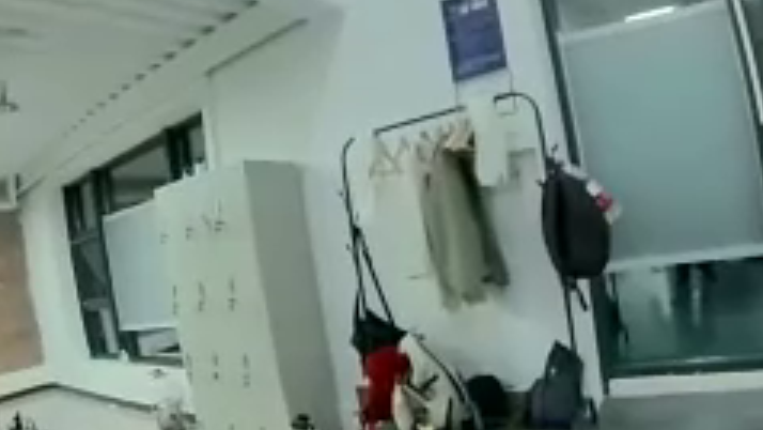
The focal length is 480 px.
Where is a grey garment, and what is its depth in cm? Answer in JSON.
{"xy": [463, 248], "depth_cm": 192.1}
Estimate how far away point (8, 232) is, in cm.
499.8
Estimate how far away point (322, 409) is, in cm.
270.3
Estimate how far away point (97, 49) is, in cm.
277.4
